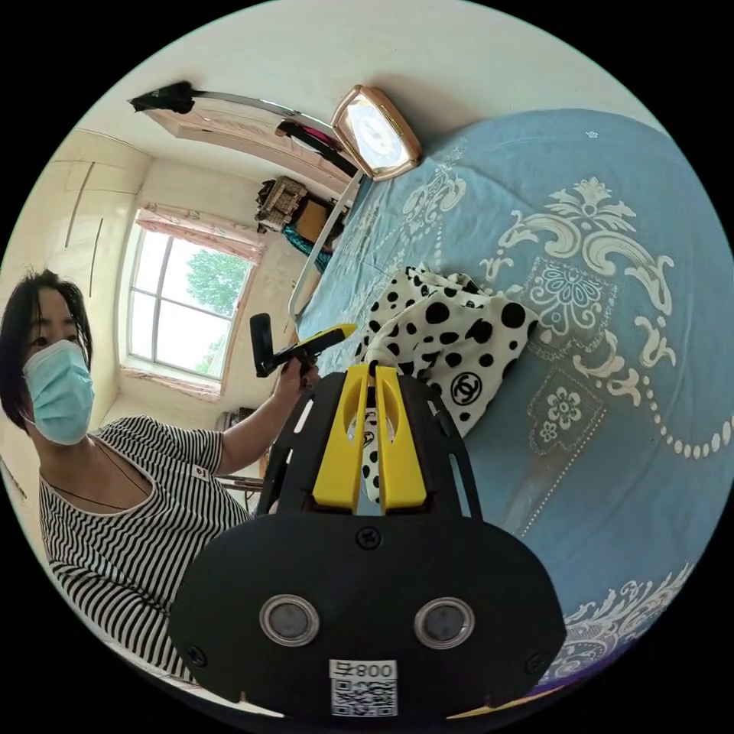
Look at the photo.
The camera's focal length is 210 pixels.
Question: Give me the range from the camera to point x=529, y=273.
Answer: The range from the camera to point x=529, y=273 is 241 mm.

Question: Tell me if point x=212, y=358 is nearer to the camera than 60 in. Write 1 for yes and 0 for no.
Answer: 0

